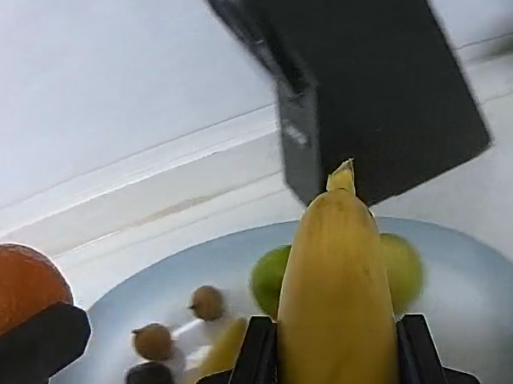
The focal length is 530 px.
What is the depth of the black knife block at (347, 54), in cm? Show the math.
Actual span ~ 12.8 cm
Endpoints: (276, 87), (434, 15)
Apparent span = sqrt((434 - 276)**2 + (87 - 15)**2) = 174 px
Distance from the camera = focal length * actual span / apparent span = 530 * 12.8 / 174 = 39.0 cm
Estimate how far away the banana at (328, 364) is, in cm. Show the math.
Actual span ~ 2.4 cm
Endpoints: (278, 367), (396, 361)
Apparent span = sqrt((396 - 278)**2 + (367 - 361)**2) = 118 px
Distance from the camera = focal length * actual span / apparent span = 530 * 2.4 / 118 = 10.8 cm
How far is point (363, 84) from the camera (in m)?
0.367
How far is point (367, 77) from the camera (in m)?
0.365
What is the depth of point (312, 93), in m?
0.356
